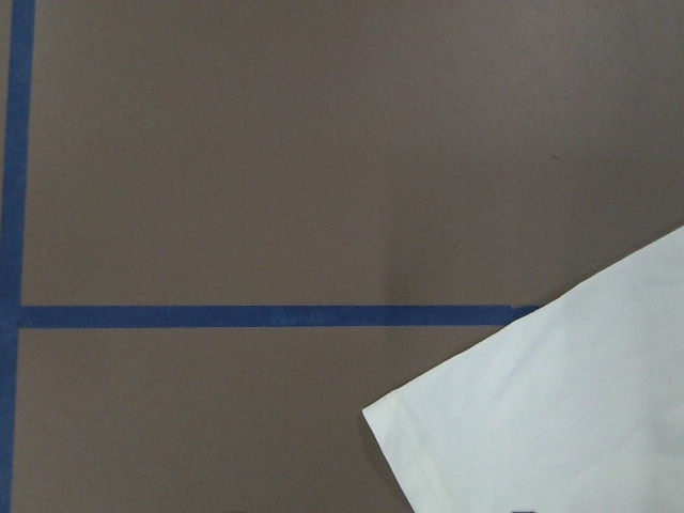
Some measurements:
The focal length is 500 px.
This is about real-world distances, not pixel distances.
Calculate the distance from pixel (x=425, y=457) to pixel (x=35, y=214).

21.2 centimeters

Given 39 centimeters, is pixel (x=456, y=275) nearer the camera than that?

yes

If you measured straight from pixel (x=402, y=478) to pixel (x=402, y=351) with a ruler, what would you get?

5.9 centimeters

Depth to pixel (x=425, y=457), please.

23.5 centimeters

